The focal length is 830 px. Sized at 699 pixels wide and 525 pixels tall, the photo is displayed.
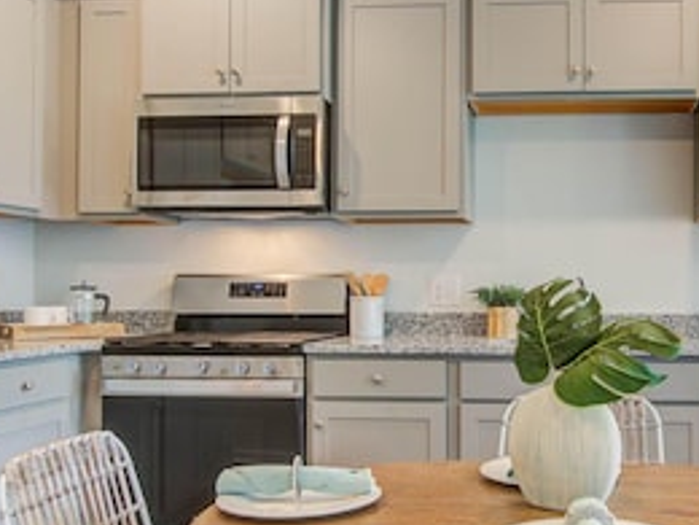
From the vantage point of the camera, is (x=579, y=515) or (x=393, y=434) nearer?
(x=579, y=515)

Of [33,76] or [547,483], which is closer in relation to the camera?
[547,483]

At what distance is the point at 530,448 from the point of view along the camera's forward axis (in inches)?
53.6

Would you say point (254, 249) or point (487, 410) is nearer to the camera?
point (487, 410)

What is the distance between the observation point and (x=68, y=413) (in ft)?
10.8

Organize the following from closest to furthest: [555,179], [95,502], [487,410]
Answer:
[95,502]
[487,410]
[555,179]

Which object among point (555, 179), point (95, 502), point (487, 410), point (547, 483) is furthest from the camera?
point (555, 179)

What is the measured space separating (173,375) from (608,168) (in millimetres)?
1920

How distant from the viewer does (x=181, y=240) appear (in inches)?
154

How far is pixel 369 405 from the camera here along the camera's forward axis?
3059 millimetres

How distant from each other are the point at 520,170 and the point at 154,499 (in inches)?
76.0

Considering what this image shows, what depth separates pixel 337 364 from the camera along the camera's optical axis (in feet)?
10.2

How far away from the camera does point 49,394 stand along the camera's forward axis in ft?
10.5

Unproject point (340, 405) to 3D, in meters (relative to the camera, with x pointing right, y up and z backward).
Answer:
(-0.02, -0.52, -3.09)

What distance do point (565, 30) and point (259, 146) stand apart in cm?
127

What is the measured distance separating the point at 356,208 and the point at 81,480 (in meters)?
1.90

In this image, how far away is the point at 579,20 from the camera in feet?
10.3

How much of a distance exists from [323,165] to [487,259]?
802mm

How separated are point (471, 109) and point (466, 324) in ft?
2.96

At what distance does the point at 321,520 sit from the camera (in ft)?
4.57

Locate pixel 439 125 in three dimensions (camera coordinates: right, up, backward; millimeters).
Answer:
(367, 536, -3283)

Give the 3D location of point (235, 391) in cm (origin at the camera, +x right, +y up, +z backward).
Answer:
(-39, -48, -317)

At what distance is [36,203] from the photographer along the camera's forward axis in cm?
365
